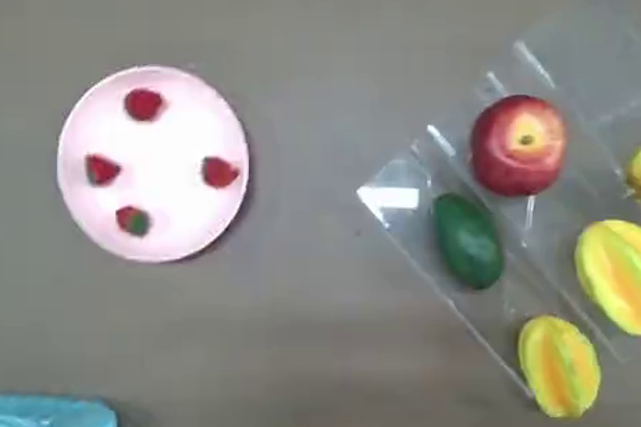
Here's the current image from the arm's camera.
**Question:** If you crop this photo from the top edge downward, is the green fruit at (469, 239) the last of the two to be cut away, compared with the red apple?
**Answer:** yes

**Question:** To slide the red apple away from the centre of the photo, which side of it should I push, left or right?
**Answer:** left

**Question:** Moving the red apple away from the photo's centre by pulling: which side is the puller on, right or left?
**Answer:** right

